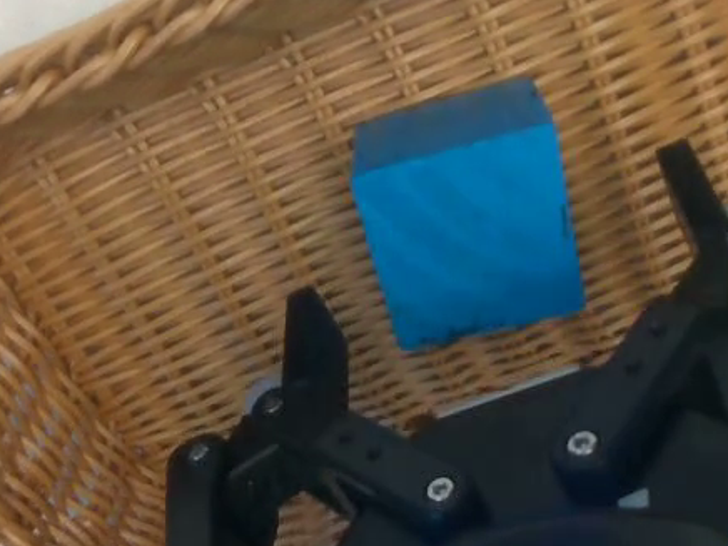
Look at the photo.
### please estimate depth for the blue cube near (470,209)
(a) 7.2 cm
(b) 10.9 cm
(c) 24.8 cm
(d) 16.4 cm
(c)

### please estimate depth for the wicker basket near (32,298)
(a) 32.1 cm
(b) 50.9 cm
(a)

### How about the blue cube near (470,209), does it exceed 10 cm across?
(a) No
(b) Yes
(a)

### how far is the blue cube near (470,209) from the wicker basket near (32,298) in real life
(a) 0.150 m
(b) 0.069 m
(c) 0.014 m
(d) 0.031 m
(a)

